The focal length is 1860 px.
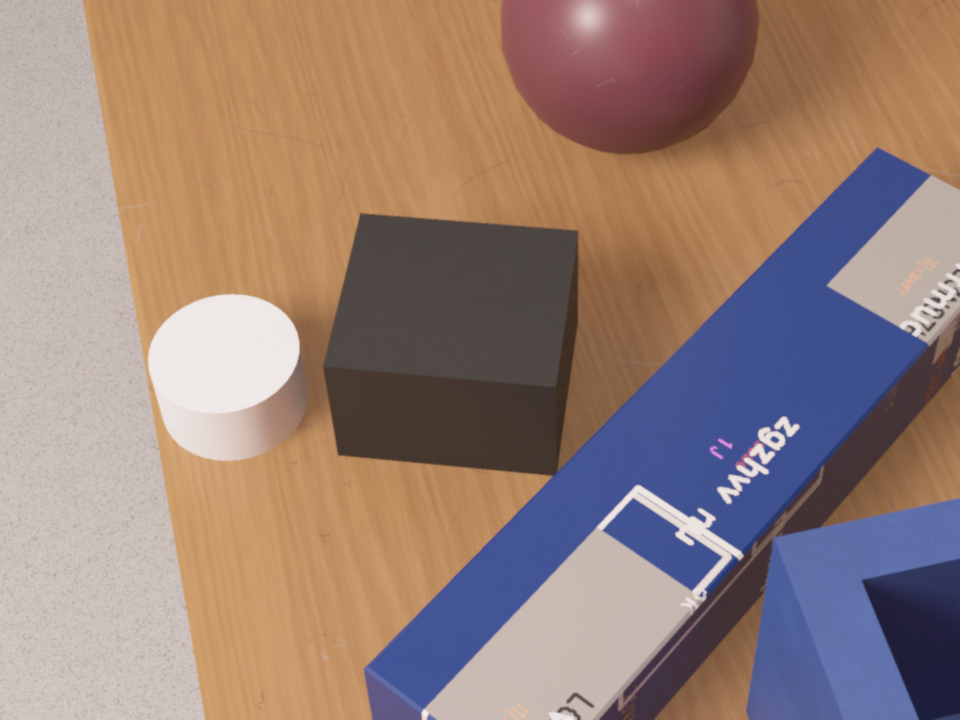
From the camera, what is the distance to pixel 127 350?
136.6cm

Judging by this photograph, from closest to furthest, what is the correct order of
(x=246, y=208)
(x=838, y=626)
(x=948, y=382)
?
1. (x=838, y=626)
2. (x=948, y=382)
3. (x=246, y=208)

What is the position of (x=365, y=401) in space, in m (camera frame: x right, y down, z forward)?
(-0.029, 0.010, 0.465)

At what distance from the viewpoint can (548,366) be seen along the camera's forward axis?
0.453m

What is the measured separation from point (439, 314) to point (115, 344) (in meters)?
0.942

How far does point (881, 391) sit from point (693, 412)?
0.046 meters

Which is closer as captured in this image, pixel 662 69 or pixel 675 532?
pixel 675 532

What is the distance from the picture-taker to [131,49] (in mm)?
585

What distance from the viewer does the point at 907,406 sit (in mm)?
472

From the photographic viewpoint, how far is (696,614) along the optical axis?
41.7 cm

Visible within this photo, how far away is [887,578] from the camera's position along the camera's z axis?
372mm

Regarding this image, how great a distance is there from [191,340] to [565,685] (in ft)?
0.475

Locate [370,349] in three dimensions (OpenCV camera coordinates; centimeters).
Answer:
(-2.7, -0.3, 45.8)

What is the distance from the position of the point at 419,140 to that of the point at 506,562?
174 millimetres

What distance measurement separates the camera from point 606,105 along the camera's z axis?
505mm

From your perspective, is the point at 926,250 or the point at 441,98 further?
the point at 441,98

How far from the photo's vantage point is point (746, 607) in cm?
44.8

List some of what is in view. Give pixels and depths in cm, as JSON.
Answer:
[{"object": "block", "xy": [454, 344], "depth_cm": 45.8}]
